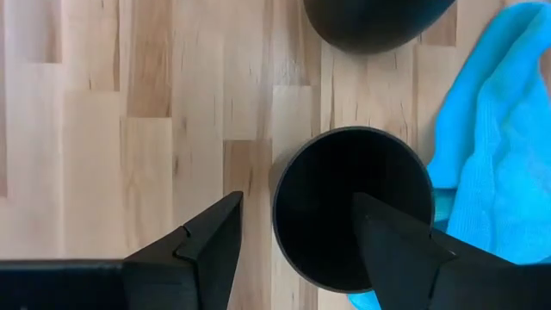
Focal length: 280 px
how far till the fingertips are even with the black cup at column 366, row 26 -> 10.3 centimetres
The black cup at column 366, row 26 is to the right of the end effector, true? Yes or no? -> Yes
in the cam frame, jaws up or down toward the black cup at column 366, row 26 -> Up
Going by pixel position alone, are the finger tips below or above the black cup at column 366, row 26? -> Below
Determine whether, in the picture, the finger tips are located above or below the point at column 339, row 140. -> Below
